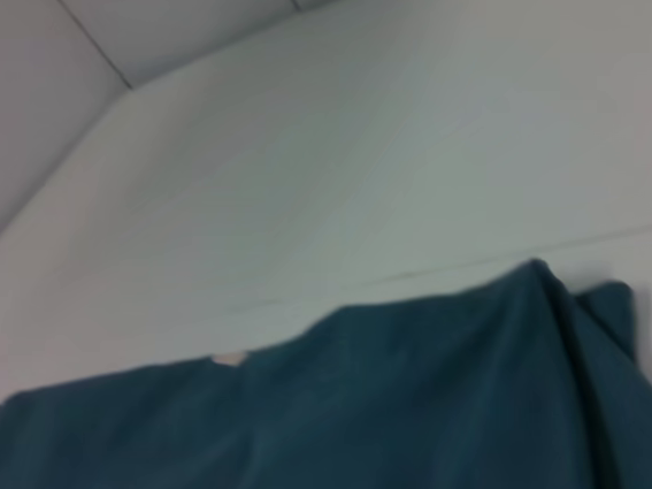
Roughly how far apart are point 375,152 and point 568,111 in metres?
0.166

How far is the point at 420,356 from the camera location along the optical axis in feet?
1.254

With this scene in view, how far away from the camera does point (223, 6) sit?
103.5cm

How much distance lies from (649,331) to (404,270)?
16.4 centimetres

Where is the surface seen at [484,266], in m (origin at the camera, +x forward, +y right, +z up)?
(0.415, 0.095, -0.013)

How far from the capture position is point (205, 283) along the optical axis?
58.2 centimetres

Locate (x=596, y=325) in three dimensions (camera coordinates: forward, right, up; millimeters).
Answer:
(329, 128, -38)

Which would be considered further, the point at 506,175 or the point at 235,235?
the point at 235,235

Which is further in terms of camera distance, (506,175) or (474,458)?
(506,175)

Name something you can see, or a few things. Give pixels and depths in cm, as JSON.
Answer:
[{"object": "loose ridge", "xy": [582, 334], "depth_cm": 32.5}]

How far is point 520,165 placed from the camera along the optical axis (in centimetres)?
46.8

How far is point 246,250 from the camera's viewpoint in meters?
0.585

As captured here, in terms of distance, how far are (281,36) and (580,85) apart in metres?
0.563

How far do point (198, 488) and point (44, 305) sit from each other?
1.314ft

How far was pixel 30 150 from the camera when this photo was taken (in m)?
1.069

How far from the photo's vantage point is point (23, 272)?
0.838m

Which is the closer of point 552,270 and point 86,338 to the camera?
point 552,270

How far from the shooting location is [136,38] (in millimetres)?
1137
